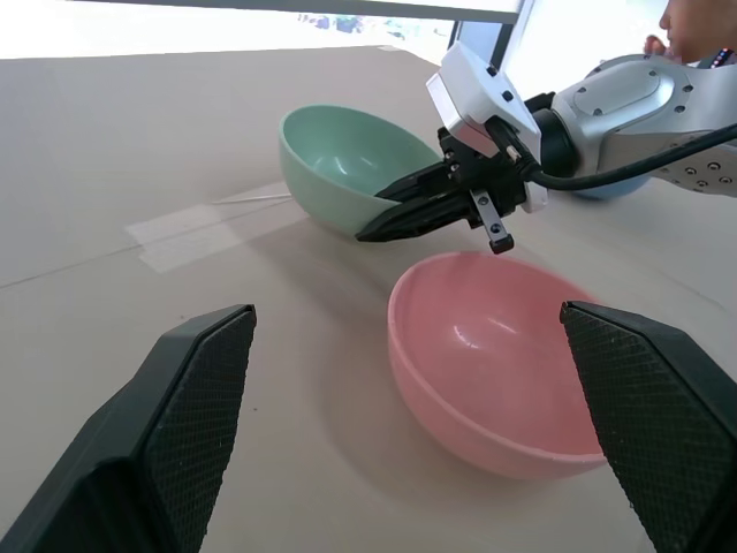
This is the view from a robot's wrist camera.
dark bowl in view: No
green bowl in view: Yes
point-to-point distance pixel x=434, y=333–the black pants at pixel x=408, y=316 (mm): Not in frame
spatial distance pixel x=227, y=188 to pixel x=503, y=121 (mm): 251
line length pixel x=495, y=387 to pixel x=477, y=279 (mm): 69
